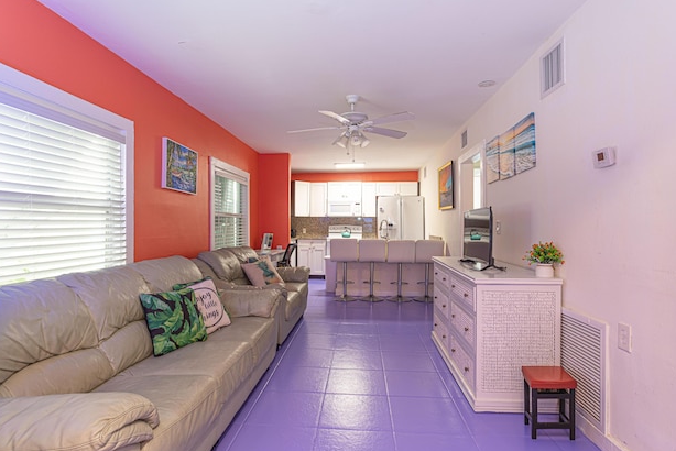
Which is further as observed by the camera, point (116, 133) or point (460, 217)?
point (460, 217)

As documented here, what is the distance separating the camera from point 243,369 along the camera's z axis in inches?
89.5

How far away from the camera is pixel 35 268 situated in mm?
2120

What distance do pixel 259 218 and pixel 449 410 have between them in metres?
4.96

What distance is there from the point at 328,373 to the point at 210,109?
127 inches

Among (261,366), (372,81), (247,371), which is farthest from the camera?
(372,81)

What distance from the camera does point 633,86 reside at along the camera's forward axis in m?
1.75

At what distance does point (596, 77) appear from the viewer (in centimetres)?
204

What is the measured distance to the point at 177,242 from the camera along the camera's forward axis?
3.68m

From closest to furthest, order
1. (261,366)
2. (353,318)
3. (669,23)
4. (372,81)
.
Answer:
1. (669,23)
2. (261,366)
3. (372,81)
4. (353,318)

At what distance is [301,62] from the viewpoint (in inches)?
115

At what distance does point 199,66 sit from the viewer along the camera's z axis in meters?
2.98

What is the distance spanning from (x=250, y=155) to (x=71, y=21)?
3883mm

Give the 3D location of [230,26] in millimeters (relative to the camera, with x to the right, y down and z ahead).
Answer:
(-740, -1370, 2387)

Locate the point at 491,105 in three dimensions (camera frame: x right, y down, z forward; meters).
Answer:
(1.66, -1.31, 3.76)

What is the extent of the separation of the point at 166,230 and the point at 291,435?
2.30 metres

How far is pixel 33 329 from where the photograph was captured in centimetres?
159

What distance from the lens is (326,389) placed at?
106 inches

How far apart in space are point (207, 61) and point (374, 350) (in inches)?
121

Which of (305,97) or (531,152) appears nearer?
(531,152)

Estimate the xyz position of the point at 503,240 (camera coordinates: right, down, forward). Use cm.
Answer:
(164, 15, 346)

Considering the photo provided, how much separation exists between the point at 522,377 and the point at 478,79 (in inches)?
102

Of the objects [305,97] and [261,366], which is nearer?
[261,366]
